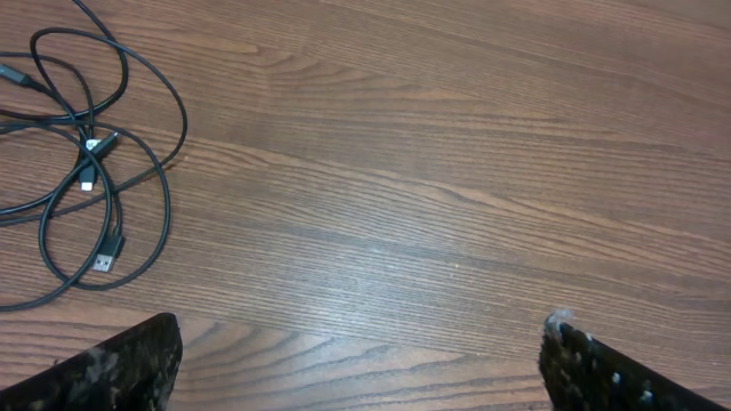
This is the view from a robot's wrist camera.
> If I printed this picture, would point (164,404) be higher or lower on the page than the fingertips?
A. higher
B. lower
B
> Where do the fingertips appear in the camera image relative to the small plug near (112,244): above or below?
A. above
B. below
B
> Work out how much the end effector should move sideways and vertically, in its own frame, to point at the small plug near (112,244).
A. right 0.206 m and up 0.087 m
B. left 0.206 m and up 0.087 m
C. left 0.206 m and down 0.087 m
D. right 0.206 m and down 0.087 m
C
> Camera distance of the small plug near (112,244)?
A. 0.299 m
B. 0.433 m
A
